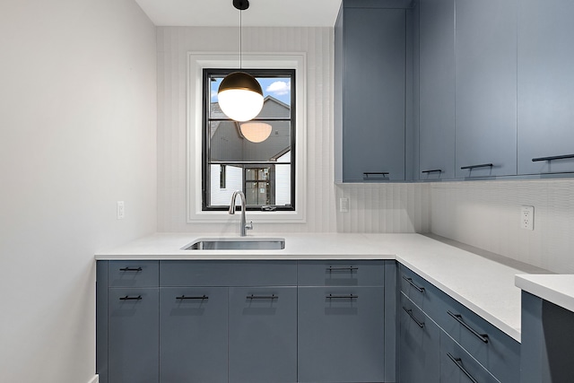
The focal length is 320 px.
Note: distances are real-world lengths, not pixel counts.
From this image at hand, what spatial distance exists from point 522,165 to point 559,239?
513mm

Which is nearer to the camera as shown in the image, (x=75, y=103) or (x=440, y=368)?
(x=440, y=368)

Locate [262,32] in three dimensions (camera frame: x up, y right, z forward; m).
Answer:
(1.26, -0.20, 2.50)

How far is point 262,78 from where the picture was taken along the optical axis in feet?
8.73

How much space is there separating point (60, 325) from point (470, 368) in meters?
1.79

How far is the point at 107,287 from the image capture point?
6.01 feet

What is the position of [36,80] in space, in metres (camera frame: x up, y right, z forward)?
(0.47, -1.07, 1.35)

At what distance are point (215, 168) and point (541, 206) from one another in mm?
2155

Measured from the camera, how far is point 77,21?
1612mm

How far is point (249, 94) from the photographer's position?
214 cm

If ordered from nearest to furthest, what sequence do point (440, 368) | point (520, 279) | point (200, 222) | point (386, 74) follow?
1. point (520, 279)
2. point (440, 368)
3. point (386, 74)
4. point (200, 222)

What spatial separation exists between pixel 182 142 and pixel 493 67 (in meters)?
2.10

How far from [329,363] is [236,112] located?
5.58ft

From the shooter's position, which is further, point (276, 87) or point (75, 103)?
point (276, 87)

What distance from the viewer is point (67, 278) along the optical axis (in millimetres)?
1575

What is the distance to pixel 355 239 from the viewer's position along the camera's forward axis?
7.48 ft

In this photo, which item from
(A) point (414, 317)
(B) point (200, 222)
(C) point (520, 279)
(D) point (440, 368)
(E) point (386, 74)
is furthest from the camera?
(B) point (200, 222)

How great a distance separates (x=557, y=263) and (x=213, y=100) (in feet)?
8.06

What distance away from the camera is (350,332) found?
1860 millimetres

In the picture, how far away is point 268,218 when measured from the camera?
255 centimetres

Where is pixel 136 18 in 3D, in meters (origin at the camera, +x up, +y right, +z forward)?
(1.21, -1.05, 2.21)

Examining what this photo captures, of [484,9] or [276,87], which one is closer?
[484,9]

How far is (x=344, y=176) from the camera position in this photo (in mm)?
2182
